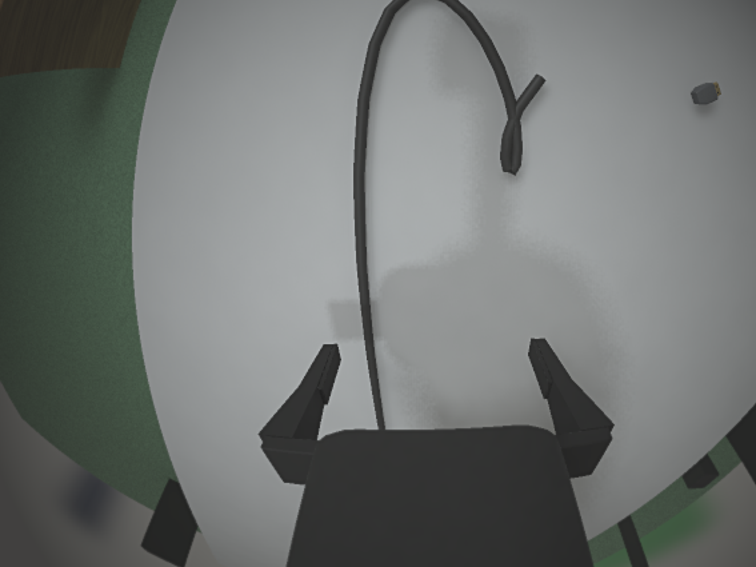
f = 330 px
Measure the sideways offset of the plug from the jaws. (in centimeters) 15.2 right
How do I get my jaws over to pixel (596,495)? Need all three directions. (in centimeters) 21.1 right, 27.9 down, 4.2 forward
What three-part shift, in the hand's frame, reaches pixel (743,362) (centimeters)? 32.3 right, 7.0 down, 4.5 forward
How far is pixel (600,338) laterally from where the fingertips are (centimeters)? 11.4 right
How far ahead of the fingertips, in the direction they point, is the plug (centimeters)? Number only. 3.4
